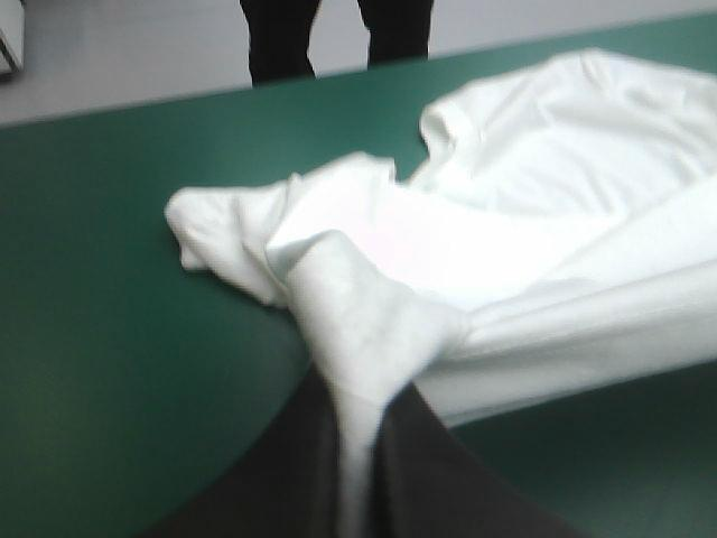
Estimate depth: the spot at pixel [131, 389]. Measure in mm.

Roughly 339 millimeters.

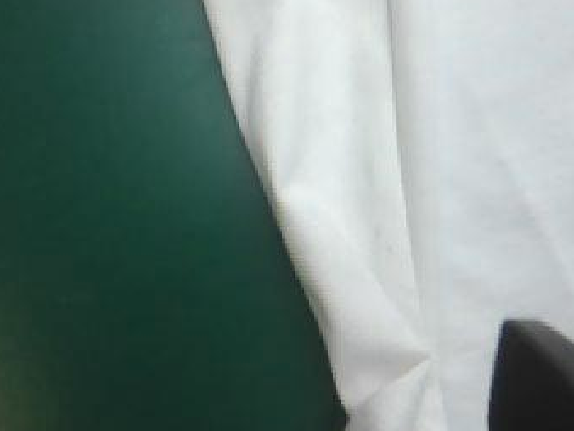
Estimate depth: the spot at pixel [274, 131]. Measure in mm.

Roughly 243 millimeters.

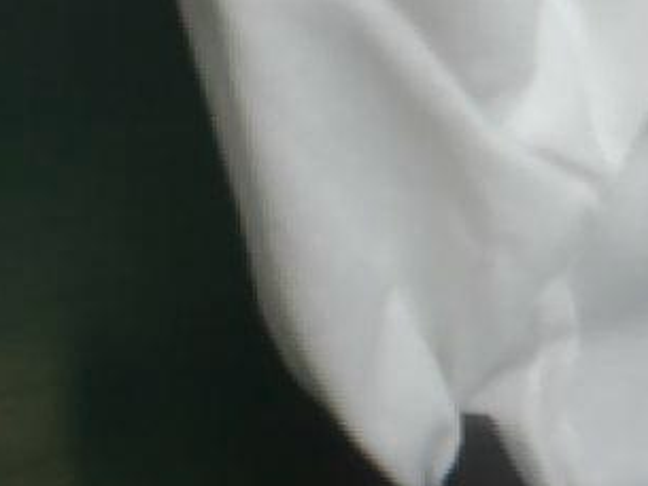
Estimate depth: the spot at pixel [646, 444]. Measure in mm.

Roughly 127 millimeters.

